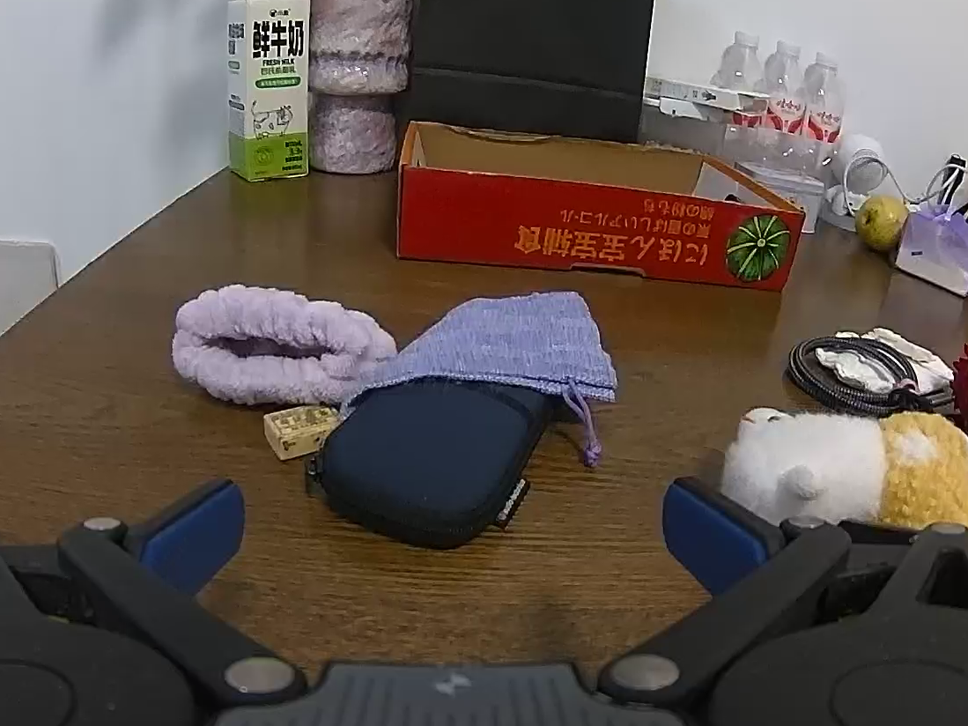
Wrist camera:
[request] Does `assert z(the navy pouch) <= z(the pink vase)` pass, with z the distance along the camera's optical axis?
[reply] yes
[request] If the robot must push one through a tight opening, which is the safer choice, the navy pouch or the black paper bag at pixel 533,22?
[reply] the navy pouch
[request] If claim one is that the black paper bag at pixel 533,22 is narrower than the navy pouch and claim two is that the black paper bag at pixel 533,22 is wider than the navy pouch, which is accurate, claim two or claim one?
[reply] claim two
